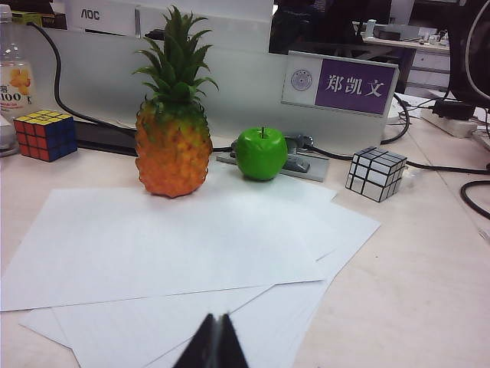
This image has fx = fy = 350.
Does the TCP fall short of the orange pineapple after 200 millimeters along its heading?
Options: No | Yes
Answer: Yes
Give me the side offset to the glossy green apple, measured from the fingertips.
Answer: 17 millimeters to the right
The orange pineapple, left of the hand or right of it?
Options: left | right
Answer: left
